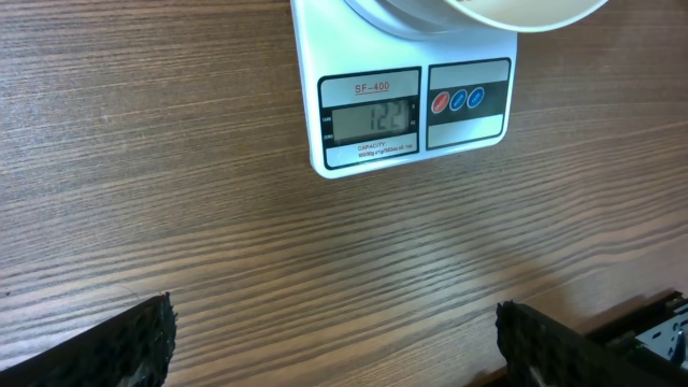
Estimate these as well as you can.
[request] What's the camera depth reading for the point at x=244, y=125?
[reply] around 20.6cm
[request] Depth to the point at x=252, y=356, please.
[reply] around 24.6cm
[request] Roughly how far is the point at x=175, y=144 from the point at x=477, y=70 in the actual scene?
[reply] around 19.5cm
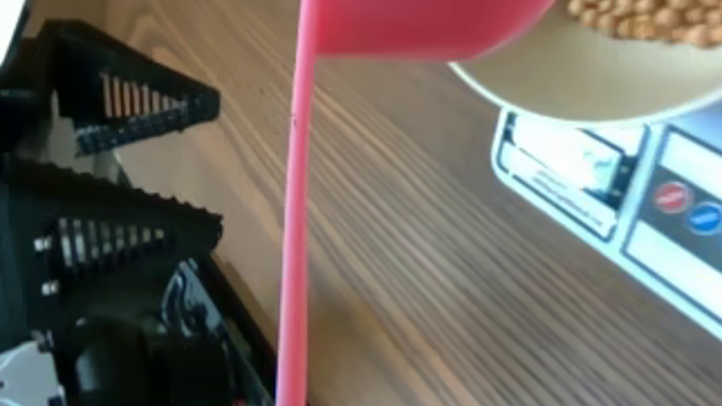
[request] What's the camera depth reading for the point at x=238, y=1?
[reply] around 58.6cm
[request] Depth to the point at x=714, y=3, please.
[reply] around 21.7cm
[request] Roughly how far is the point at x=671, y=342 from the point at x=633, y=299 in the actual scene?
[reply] around 2.1cm
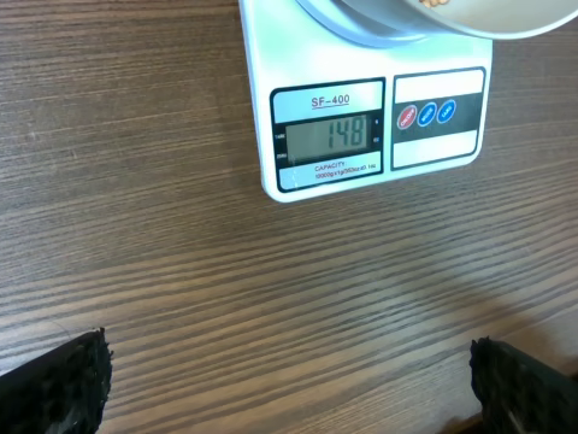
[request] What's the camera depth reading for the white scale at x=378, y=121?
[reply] around 22.1cm
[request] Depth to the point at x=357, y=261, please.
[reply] around 26.1cm
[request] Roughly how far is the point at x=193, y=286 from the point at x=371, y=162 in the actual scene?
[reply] around 12.6cm
